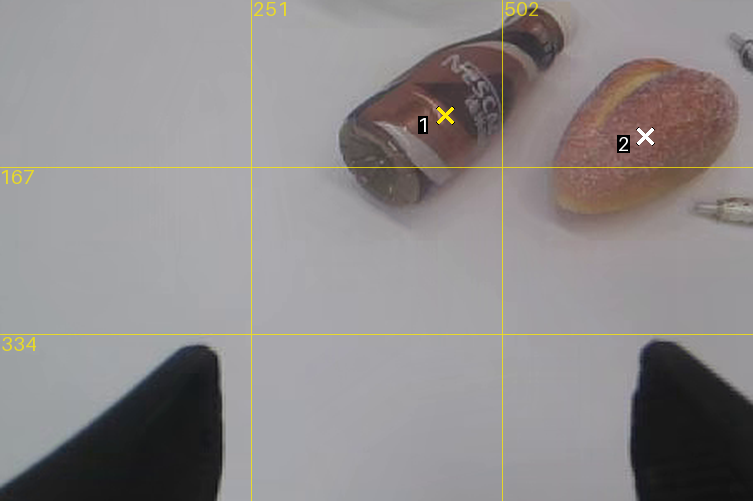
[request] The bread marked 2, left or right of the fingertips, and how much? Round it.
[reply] right by 11 cm
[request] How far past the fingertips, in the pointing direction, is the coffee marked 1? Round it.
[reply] roughly 29 cm
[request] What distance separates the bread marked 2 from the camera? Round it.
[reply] roughly 40 cm
